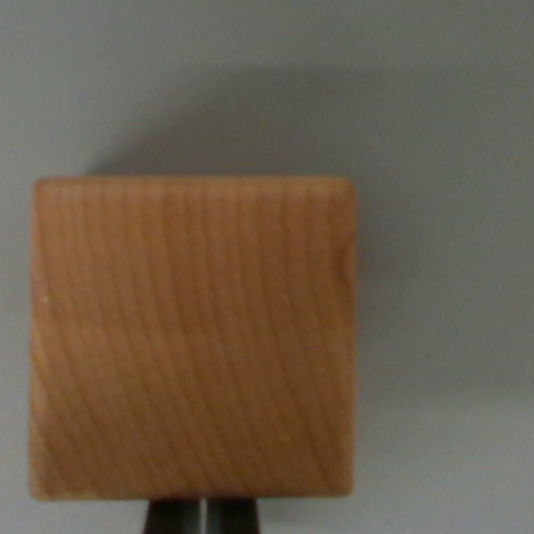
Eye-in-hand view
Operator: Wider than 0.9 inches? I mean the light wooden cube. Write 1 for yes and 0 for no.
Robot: 1
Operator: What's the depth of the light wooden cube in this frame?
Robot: 4.7 inches
